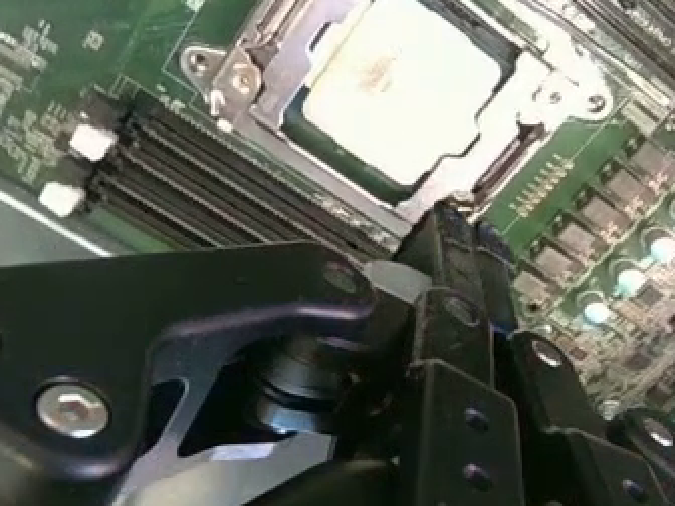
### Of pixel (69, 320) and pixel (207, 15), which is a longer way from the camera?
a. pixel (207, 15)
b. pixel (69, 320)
a.

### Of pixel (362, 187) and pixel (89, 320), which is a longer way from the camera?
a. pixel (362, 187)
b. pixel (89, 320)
a.

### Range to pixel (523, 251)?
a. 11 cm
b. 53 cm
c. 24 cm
c.

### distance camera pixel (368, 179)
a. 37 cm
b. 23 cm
b.

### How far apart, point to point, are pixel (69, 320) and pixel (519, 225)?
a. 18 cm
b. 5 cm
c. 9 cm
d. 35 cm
a.

